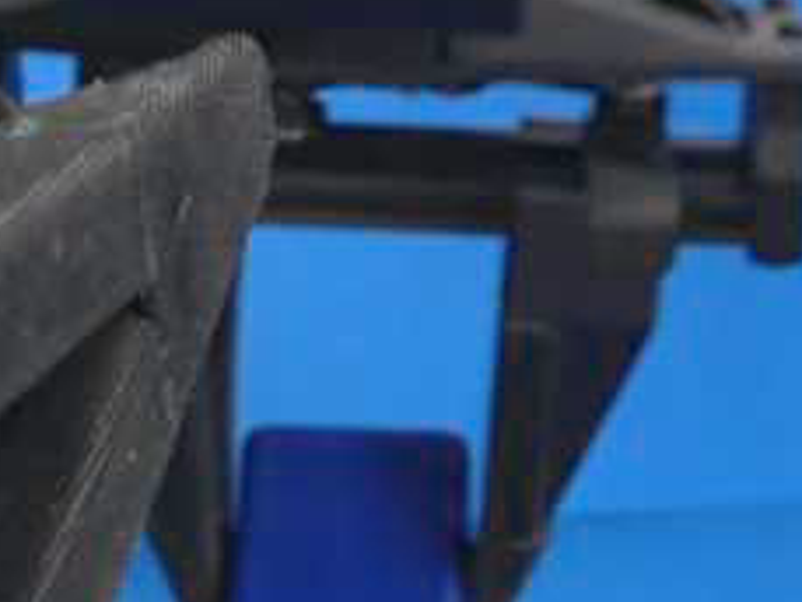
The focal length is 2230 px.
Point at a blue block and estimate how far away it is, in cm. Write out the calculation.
Location: (351, 516)
Opposite edges: (237, 565), (458, 569)
Apparent size = sqrt((458 - 237)**2 + (569 - 565)**2) = 221 px
Physical size ~ 3.5 cm
Depth = focal length * physical size / apparent size = 2230 * 3.5 / 221 = 35.3 cm
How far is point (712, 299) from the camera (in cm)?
53.2
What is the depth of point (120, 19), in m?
0.302
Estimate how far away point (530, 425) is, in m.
0.336
